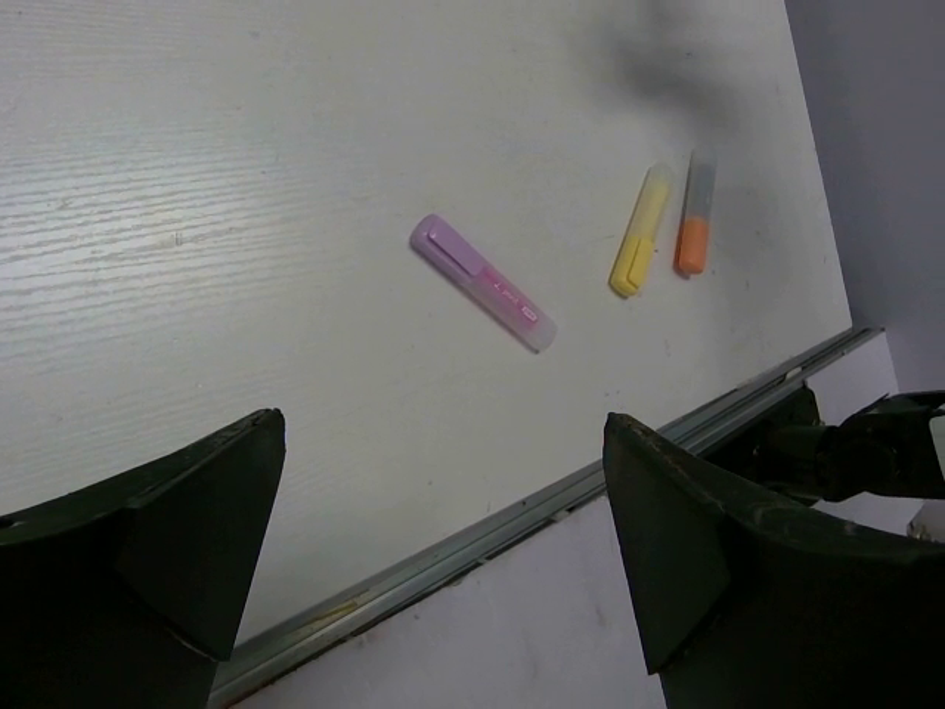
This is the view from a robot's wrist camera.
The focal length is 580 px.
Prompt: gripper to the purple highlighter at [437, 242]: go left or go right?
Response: left

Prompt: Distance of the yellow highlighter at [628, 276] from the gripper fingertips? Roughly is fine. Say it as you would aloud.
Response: thirty-two centimetres

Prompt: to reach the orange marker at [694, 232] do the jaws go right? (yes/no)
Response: yes

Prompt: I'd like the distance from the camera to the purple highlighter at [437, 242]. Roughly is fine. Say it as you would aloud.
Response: thirty-four centimetres

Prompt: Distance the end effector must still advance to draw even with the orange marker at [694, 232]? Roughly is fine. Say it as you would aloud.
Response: thirty centimetres

